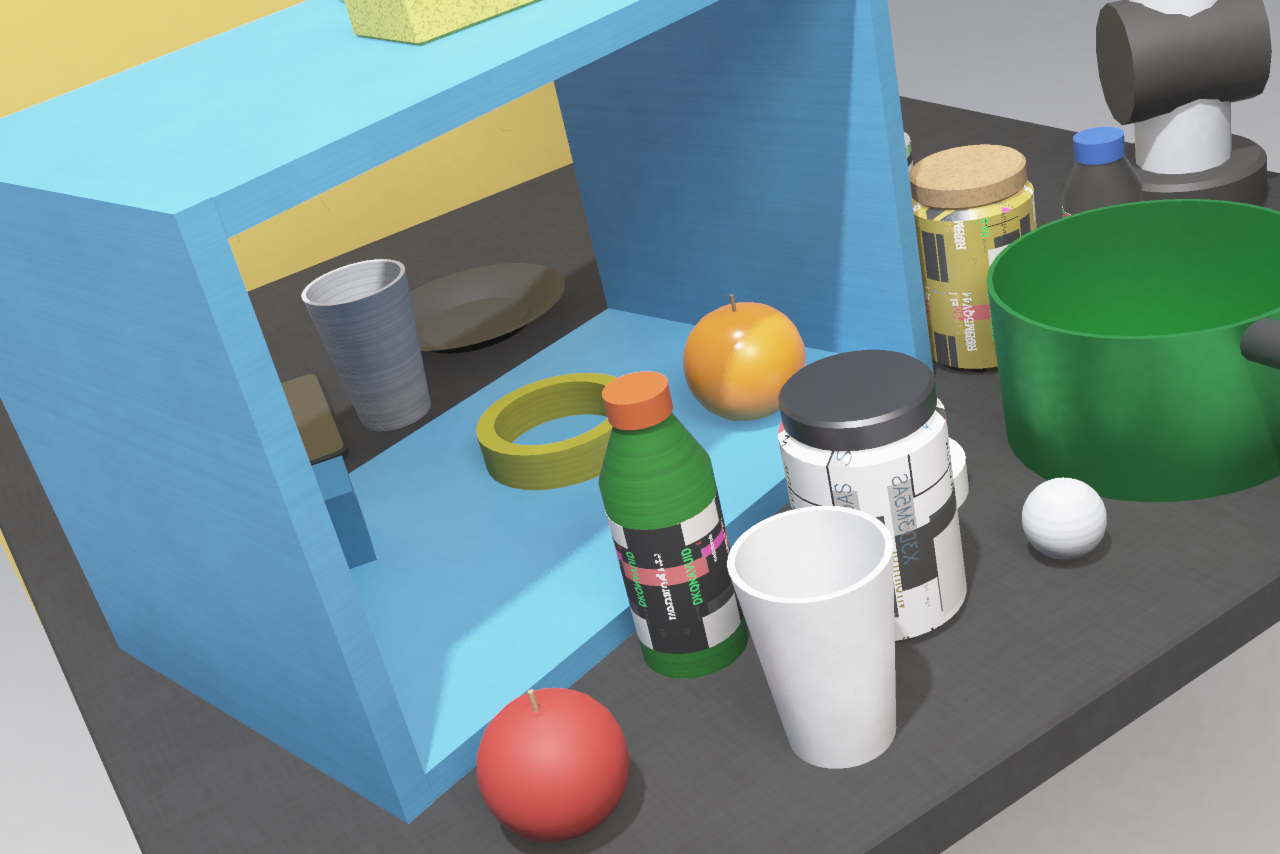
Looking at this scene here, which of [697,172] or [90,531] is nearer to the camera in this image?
[90,531]

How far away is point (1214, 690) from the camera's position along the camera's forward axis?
170.1cm

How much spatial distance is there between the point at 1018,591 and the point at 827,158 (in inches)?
11.29

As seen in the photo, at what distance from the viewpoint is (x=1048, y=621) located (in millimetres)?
671

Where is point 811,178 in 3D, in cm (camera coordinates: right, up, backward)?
(10.2, 14.7, -85.7)

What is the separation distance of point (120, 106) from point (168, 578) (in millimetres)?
225

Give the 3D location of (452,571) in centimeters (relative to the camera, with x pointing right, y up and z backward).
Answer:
(-10.2, -7.8, -78.5)

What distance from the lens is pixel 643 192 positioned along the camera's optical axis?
963 mm

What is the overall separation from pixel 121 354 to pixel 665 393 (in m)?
0.230

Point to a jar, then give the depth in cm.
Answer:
(881, 469), 62.8 cm

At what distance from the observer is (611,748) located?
594mm

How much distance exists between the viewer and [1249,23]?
944mm

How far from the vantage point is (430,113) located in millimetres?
576

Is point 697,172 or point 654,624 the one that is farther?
point 697,172

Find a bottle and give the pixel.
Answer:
(668,533)

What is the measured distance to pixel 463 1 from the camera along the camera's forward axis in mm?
662

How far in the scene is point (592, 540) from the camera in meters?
0.783

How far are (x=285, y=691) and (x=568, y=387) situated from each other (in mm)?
304

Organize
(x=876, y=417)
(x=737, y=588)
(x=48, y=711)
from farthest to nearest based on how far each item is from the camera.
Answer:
(x=48, y=711), (x=876, y=417), (x=737, y=588)
